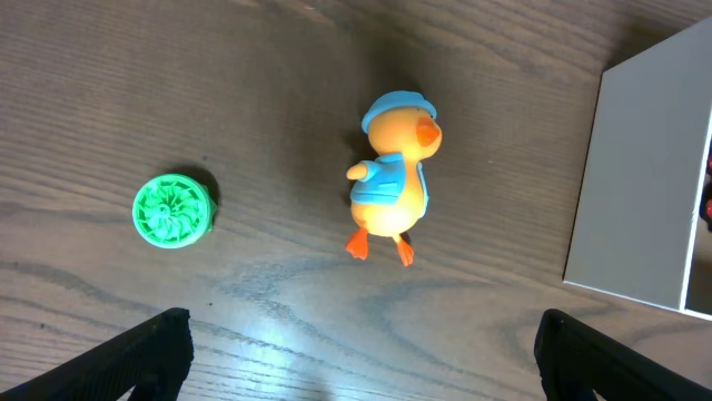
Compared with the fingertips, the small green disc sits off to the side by 12.8cm to the left.
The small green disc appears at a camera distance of 25.0cm.
